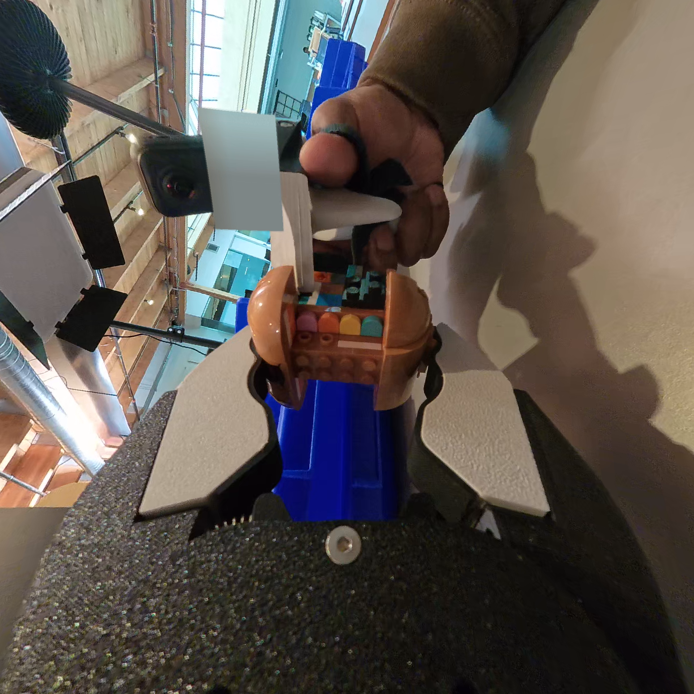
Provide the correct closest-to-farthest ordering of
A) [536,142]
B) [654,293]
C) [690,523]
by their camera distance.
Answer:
[690,523] → [654,293] → [536,142]

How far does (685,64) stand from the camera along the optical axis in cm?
12.1

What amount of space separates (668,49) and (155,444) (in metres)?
0.25

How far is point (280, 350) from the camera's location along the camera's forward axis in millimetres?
95

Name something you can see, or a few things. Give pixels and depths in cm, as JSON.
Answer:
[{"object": "brown sleeve", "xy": [432, 48], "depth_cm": 17.1}, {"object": "blue bin", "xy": [338, 450], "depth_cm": 20.4}]

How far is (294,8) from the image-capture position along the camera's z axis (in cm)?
475.8

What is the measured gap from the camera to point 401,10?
177mm

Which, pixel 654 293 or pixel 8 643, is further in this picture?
pixel 8 643

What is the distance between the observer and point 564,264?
0.487 feet

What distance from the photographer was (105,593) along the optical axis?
47 millimetres

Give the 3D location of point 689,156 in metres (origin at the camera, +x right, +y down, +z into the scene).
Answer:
(0.133, -0.074, 0.113)

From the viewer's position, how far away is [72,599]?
4.7 cm

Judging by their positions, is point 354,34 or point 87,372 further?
point 87,372

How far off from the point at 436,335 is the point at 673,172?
11.5 centimetres

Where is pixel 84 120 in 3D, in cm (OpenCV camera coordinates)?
(-294.6, -254.4, 326.6)

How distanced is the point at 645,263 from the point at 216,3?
294.09 inches

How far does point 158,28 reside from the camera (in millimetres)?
4340

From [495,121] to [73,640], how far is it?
12.93 inches
